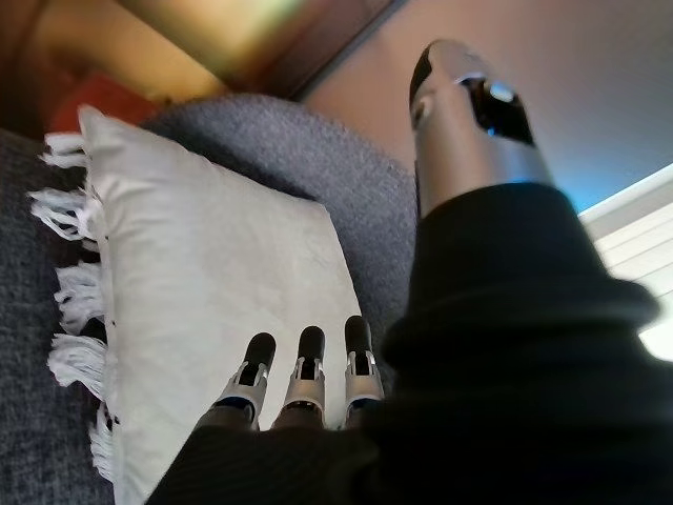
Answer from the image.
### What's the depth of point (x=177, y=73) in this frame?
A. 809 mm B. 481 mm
A. 809 mm

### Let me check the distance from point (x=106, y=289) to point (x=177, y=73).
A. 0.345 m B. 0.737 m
B. 0.737 m

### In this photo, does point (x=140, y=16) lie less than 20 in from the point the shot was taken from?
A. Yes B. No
B. No

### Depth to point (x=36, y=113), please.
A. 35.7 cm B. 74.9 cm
B. 74.9 cm

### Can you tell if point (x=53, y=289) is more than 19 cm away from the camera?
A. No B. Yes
B. Yes

